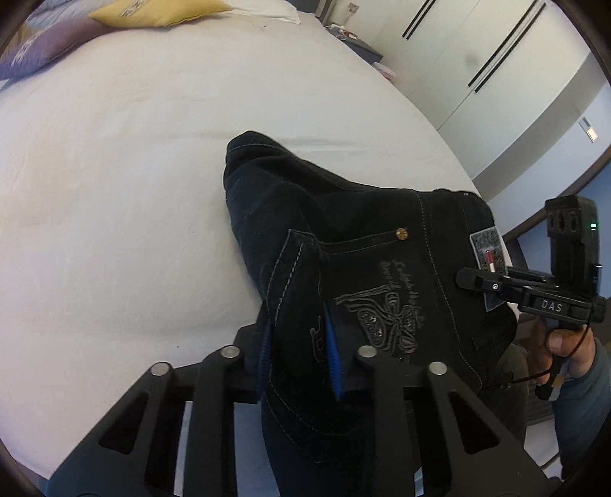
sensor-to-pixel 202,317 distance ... 15 cm
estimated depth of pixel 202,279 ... 17 cm
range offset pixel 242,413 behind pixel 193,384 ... 6 cm
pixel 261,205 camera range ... 15 cm
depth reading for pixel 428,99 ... 128 cm
